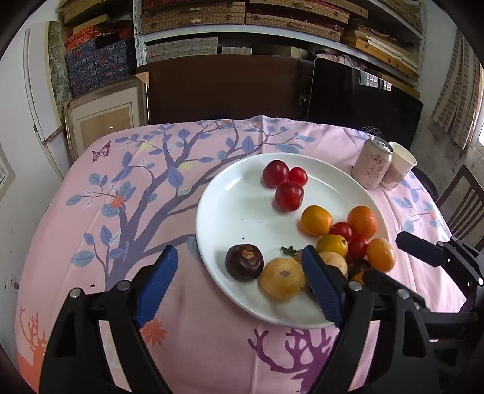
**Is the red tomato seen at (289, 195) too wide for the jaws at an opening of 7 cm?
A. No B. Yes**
A

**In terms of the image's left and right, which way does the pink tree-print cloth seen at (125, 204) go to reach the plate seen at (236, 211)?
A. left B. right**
B

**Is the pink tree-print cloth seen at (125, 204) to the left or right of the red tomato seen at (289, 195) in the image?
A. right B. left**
B

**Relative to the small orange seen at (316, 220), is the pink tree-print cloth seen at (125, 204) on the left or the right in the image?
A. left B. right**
A

